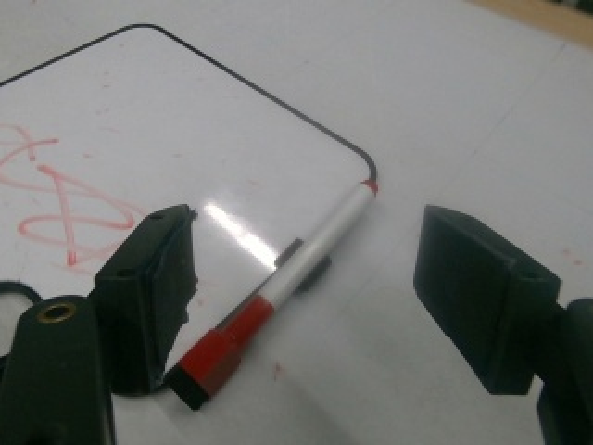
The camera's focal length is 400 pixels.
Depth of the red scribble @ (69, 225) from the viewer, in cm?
17.4 cm
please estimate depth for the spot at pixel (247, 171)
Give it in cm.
20.1 cm
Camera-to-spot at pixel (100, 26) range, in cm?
27.2 cm
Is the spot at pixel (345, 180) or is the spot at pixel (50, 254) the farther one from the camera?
The spot at pixel (345, 180)
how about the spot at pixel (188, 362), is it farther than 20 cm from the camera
No
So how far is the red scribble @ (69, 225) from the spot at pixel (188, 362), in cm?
8.8 cm
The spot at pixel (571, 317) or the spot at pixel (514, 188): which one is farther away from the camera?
The spot at pixel (514, 188)
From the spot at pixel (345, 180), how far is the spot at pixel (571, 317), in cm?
14.0 cm
